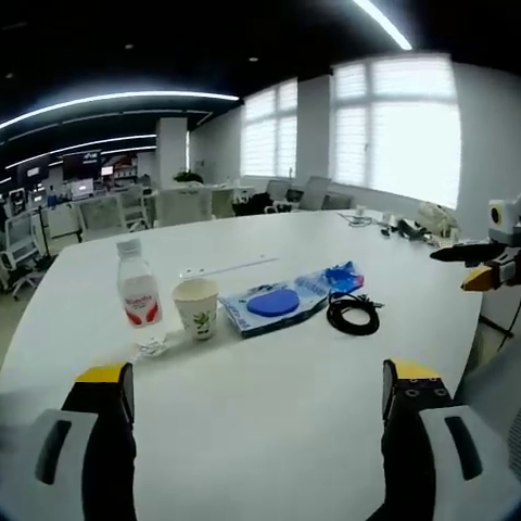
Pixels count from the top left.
Does the paper cup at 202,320 measure wider than 10 cm? Answer: No
Identify the direction, left or right, in which the bottle must move to be horizontally centred in the picture. Answer: Right
The location of the bottle at 137,287: how do I move the paper cup at 202,320 there, using the camera's left/right, up/down and forward/back? Answer: 7.1 cm left; 5.6 cm up; 7.0 cm back
